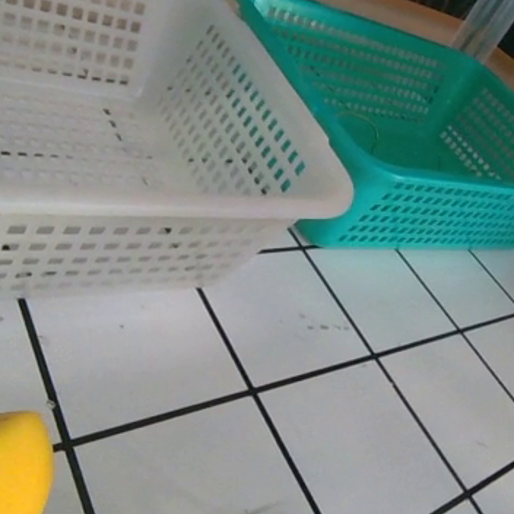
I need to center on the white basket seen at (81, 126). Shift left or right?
left
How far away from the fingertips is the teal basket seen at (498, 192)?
14.3 inches
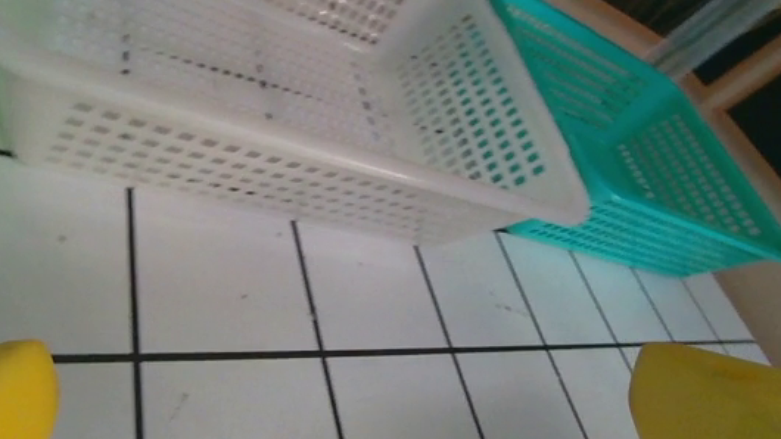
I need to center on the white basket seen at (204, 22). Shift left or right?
left
